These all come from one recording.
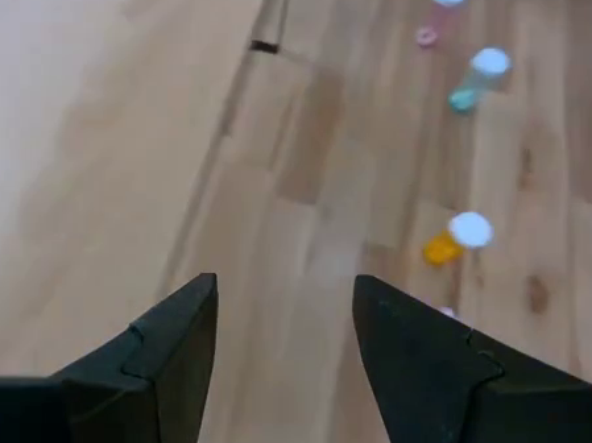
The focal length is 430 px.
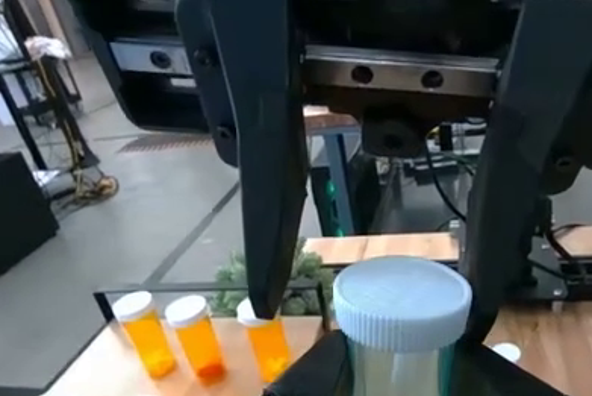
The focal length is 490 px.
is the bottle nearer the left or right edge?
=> left
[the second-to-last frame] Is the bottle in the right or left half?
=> right
